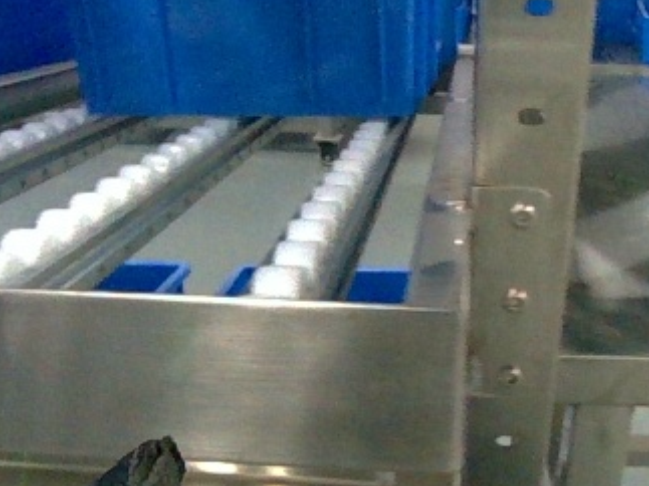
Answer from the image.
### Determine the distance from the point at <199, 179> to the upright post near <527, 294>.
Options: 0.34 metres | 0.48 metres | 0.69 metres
0.34 metres

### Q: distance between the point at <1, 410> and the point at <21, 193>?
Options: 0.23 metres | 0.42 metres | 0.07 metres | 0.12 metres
0.42 metres

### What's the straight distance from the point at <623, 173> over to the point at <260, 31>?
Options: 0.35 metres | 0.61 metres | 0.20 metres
0.35 metres

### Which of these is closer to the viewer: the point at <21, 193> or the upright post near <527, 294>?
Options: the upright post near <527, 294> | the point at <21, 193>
the upright post near <527, 294>

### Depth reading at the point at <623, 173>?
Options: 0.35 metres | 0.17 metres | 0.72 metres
0.72 metres

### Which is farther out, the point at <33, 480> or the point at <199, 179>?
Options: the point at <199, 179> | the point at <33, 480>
the point at <199, 179>

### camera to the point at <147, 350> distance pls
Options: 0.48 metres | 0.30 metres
0.30 metres

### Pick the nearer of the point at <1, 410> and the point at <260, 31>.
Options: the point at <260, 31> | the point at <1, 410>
the point at <1, 410>

